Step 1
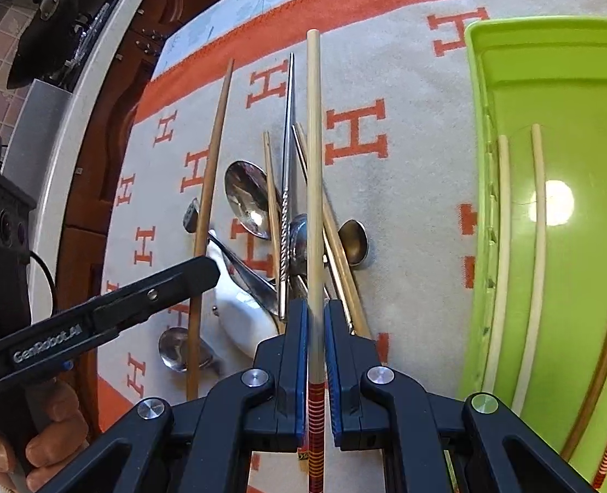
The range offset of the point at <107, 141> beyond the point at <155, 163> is 0.132 m.
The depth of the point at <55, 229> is 0.419 m.
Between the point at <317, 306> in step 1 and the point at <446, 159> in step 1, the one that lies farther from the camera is the point at <446, 159> in step 1.
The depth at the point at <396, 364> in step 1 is 0.172 m.
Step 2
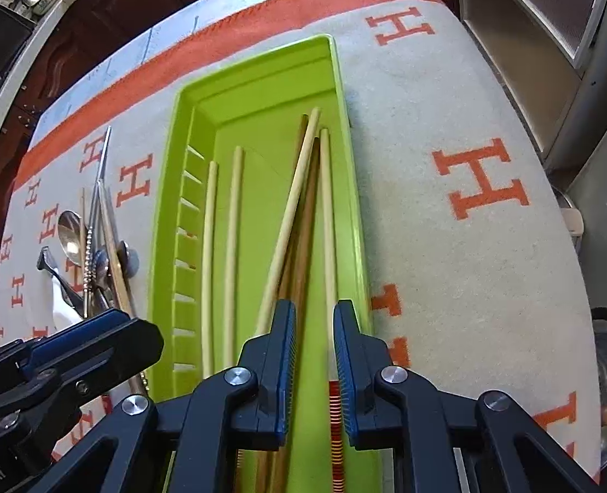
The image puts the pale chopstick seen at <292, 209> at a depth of 0.195 m.
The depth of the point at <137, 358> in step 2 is 0.110 m.
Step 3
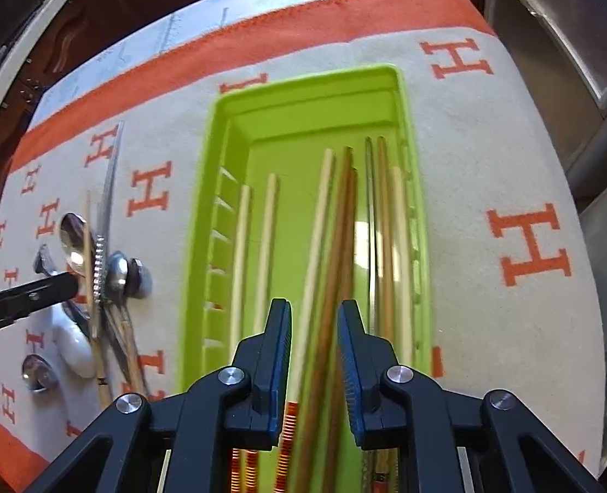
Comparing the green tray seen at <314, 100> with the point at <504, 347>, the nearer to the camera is the point at <504, 347>.
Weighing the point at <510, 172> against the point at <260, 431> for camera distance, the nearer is the point at <260, 431>.
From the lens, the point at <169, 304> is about 0.216 m away.
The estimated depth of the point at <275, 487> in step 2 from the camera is 0.155 m.
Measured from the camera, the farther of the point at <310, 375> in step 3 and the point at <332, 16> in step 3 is the point at <332, 16> in step 3.
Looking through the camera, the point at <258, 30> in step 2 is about 0.275 m away.
